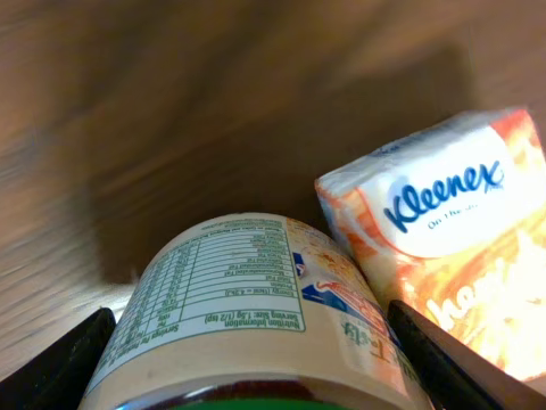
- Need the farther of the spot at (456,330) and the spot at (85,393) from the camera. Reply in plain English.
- Comparing how far the spot at (456,330) and the spot at (85,393) are from the camera, the farther is the spot at (456,330).
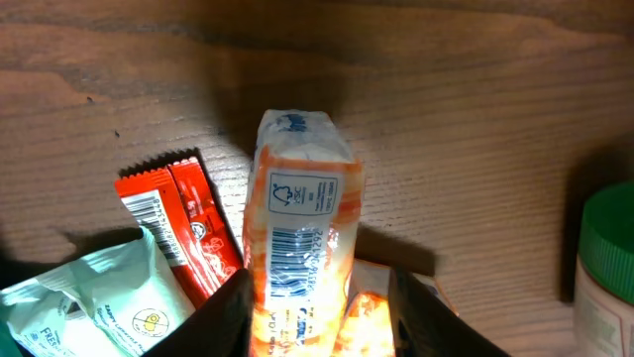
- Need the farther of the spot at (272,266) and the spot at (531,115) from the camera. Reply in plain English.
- Comparing how far the spot at (272,266) and the spot at (531,115) are from the camera, the farther is the spot at (531,115).
